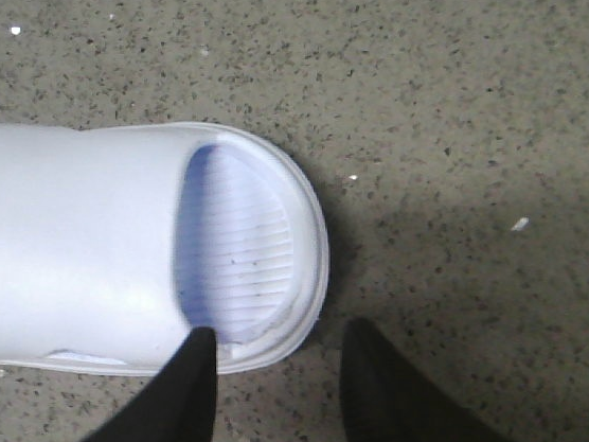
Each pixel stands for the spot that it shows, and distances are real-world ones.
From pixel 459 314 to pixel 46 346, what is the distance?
0.139m

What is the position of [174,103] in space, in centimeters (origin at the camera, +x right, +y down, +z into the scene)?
(-5.5, -5.4, 23.8)

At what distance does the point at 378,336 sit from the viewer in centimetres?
10.4

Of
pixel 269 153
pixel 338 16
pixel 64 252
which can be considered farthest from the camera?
pixel 338 16

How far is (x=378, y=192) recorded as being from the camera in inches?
7.95

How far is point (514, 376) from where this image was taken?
0.172 meters

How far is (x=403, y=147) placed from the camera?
205 mm

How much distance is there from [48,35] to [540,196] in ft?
0.809

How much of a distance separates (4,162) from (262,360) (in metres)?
0.111

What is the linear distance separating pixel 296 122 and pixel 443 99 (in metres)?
0.060

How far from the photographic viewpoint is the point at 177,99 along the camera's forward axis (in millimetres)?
238

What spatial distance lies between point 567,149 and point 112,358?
17.5 cm

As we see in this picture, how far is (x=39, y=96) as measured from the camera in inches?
10.15

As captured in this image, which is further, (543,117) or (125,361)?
(543,117)

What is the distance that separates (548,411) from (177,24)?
0.731 ft

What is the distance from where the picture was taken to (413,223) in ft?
0.639

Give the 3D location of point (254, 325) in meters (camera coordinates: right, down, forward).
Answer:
(-0.013, 0.035, 0.174)

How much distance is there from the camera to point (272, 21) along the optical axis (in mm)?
238

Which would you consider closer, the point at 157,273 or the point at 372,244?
the point at 157,273

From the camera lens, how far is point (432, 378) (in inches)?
6.97

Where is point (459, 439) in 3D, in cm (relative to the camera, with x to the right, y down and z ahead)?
(2.2, 2.9, 7.0)

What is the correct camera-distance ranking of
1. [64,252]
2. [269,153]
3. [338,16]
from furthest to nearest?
[338,16], [269,153], [64,252]

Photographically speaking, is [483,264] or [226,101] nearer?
[483,264]
